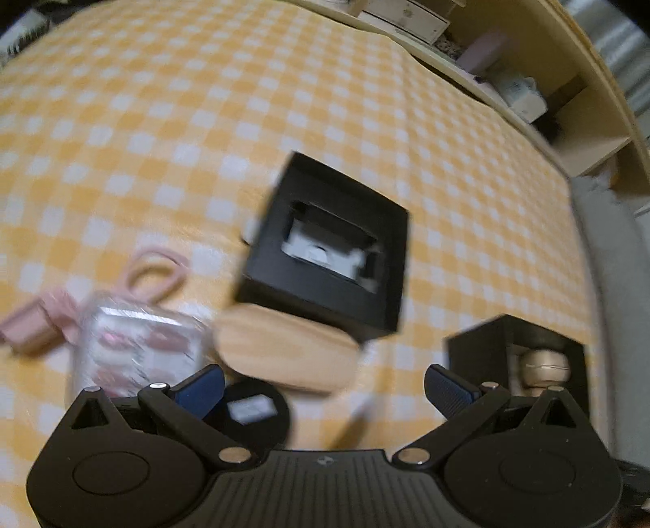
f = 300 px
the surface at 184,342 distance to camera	139 millimeters.
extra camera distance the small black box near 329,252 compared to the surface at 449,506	171 millimeters.
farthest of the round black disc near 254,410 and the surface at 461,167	The surface at 461,167.
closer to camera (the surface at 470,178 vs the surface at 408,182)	The surface at 408,182.
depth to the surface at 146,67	185 millimeters.
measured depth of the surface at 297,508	45 millimeters.
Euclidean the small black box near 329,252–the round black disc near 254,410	120 millimeters.
